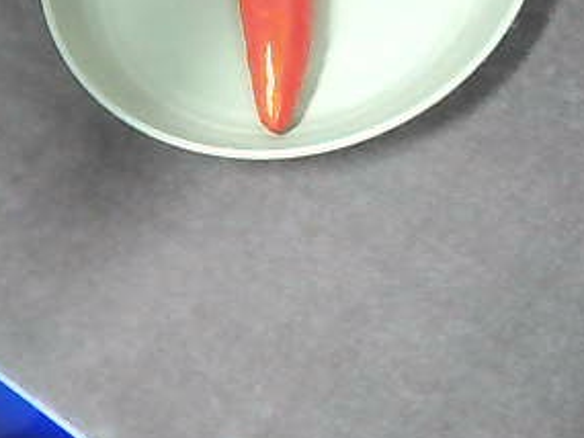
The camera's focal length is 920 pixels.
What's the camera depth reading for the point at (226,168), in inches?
14.6 inches.
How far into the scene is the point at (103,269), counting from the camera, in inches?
14.1 inches.
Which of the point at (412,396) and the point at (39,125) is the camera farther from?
The point at (39,125).
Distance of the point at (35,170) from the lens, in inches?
14.8 inches.
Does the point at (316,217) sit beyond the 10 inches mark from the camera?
Yep.
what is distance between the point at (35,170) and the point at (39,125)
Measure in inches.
0.8 inches.
